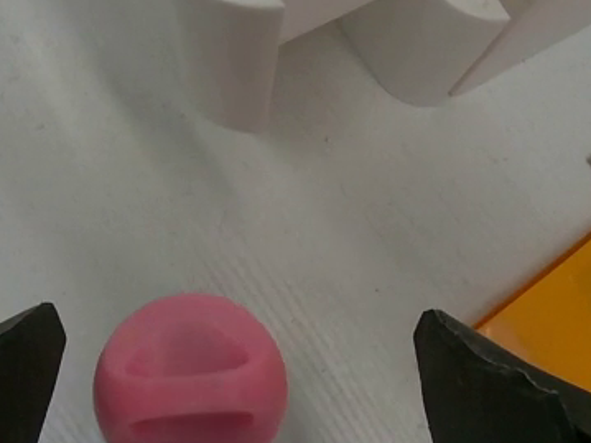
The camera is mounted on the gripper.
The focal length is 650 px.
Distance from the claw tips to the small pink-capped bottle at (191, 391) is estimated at 2.7 centimetres.
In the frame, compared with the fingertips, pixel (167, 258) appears higher.
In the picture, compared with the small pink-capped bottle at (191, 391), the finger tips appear higher.
